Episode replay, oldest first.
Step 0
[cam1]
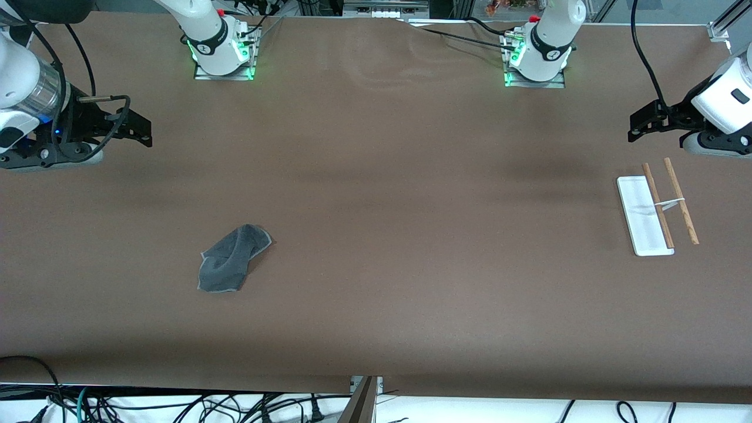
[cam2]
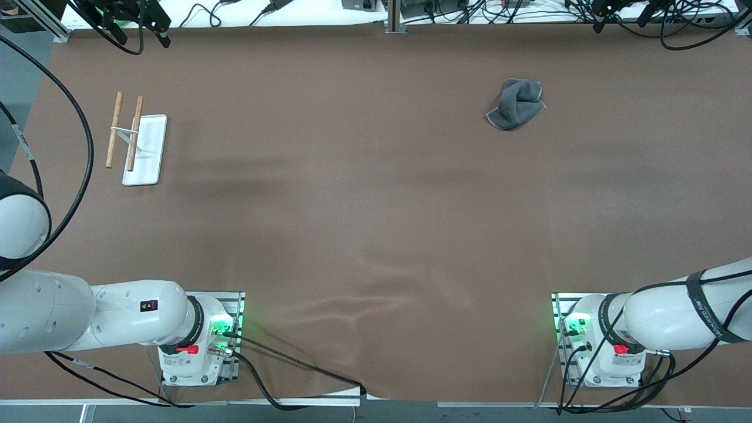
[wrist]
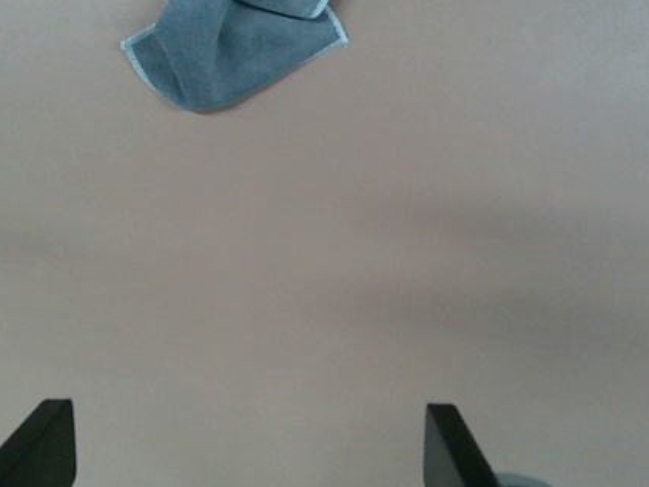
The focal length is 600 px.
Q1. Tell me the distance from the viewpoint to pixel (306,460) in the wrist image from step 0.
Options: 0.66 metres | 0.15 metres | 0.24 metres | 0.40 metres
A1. 0.66 metres

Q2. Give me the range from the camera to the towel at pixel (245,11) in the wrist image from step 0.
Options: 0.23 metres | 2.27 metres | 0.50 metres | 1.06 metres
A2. 0.50 metres

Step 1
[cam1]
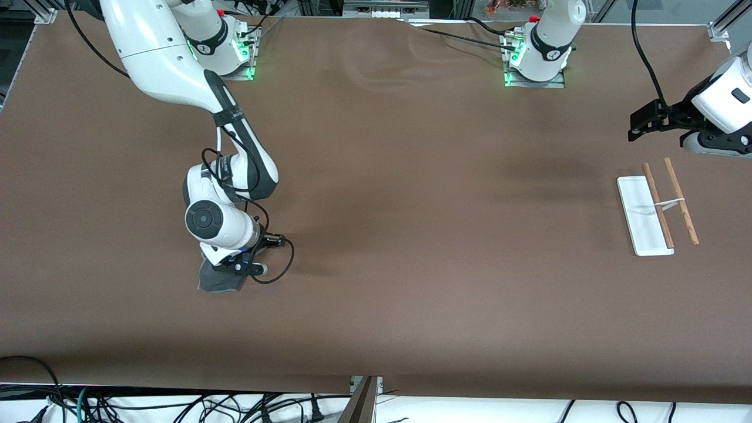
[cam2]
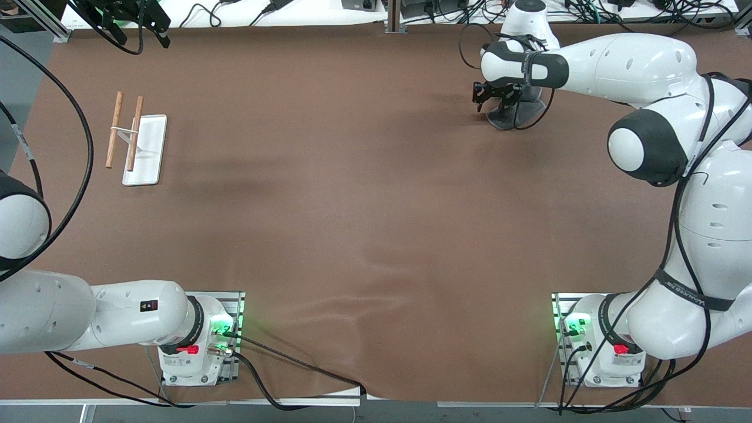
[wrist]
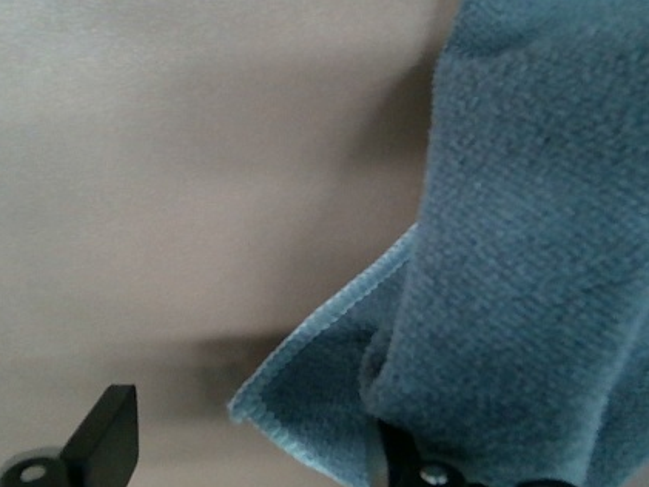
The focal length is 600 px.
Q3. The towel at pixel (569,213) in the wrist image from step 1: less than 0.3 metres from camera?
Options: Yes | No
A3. Yes

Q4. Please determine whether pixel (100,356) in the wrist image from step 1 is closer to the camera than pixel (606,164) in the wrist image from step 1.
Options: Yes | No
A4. No

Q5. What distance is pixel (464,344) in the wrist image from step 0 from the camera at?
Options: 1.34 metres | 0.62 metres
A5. 0.62 metres

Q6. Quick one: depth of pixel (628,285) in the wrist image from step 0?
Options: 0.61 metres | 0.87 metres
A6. 0.61 metres

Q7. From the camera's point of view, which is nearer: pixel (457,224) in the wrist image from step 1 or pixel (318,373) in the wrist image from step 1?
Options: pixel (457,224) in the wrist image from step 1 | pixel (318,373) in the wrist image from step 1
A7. pixel (457,224) in the wrist image from step 1

